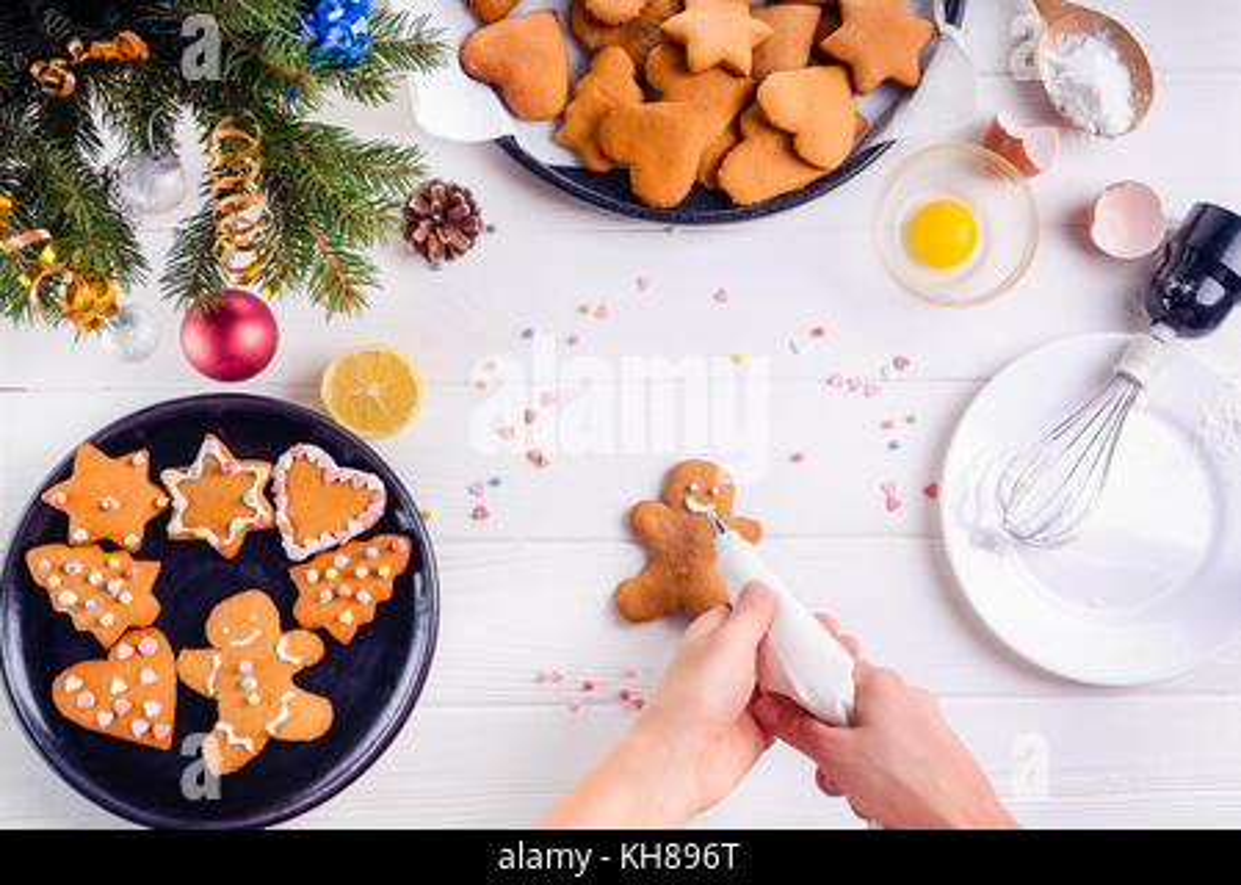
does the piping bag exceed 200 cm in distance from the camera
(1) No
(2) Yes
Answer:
1
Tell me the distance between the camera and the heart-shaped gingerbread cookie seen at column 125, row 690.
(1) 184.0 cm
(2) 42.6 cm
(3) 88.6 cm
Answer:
3
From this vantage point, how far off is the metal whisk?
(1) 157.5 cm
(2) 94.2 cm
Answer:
2
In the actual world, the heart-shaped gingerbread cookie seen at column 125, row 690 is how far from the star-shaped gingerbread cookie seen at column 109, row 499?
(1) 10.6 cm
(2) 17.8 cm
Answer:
1
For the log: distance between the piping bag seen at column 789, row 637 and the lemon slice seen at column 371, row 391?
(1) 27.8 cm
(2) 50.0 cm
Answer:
1
